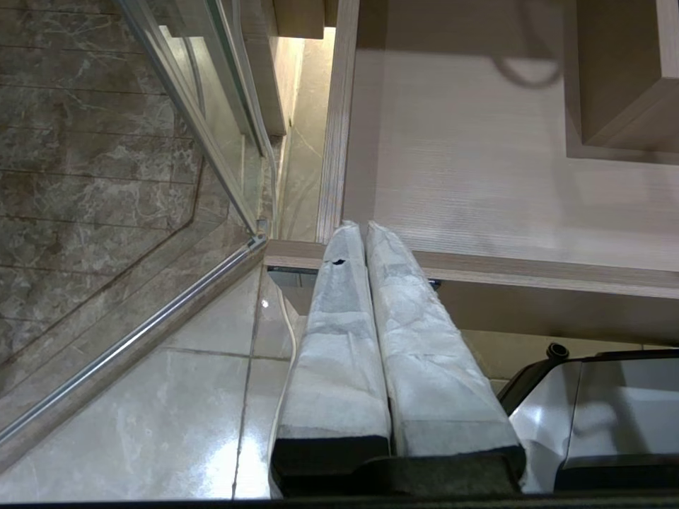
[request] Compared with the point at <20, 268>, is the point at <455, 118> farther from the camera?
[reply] nope
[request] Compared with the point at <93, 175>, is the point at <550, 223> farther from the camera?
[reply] nope
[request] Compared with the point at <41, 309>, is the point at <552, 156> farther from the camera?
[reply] nope
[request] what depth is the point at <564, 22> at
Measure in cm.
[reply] 52.7cm, roughly.
